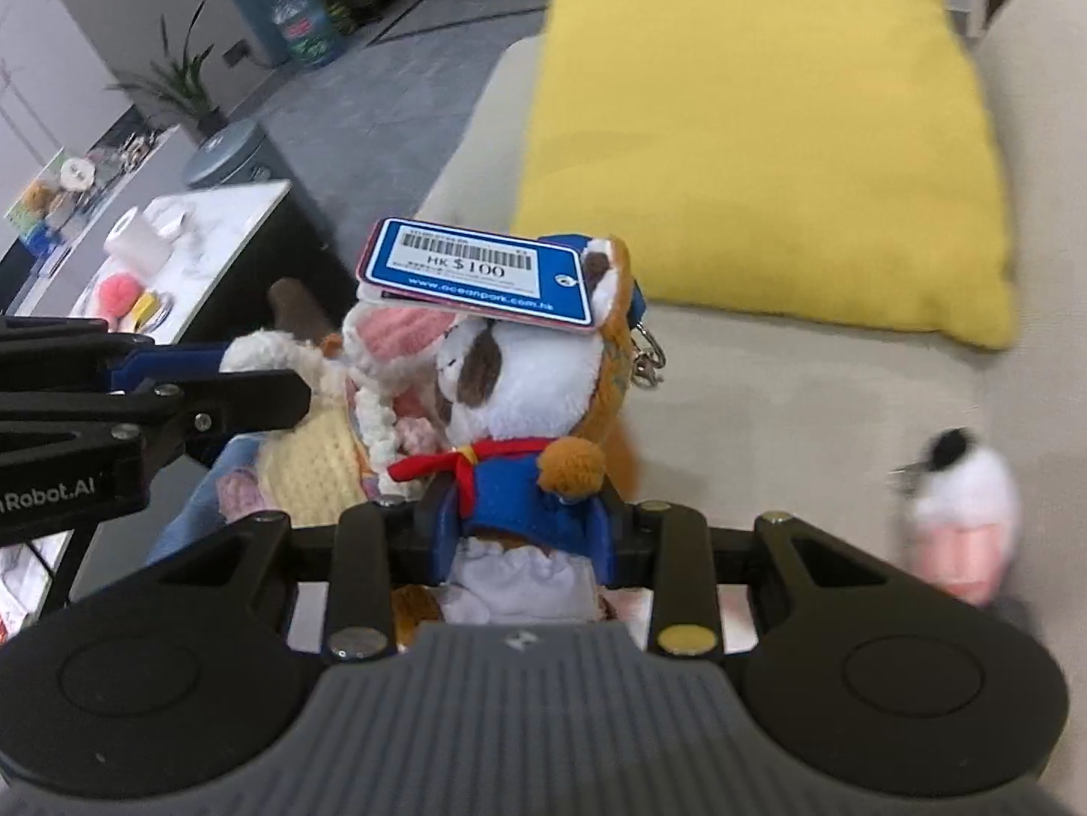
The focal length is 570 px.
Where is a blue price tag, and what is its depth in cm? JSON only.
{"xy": [474, 273], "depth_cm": 12.7}
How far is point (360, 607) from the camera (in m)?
0.065
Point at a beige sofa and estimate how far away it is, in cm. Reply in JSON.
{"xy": [797, 397], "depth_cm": 35.3}
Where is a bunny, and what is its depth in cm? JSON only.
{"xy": [317, 449], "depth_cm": 16.0}
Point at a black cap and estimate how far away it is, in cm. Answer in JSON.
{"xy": [951, 448], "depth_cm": 24.3}
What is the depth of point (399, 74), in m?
1.869
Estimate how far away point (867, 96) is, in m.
0.306
